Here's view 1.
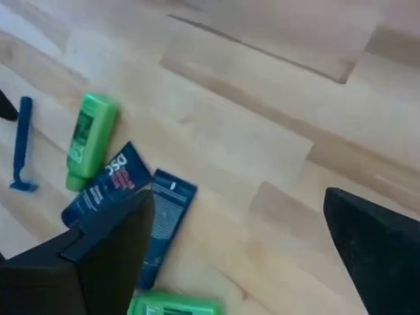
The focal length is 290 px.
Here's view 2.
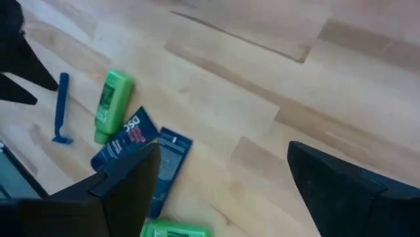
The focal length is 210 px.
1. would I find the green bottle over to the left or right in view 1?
left
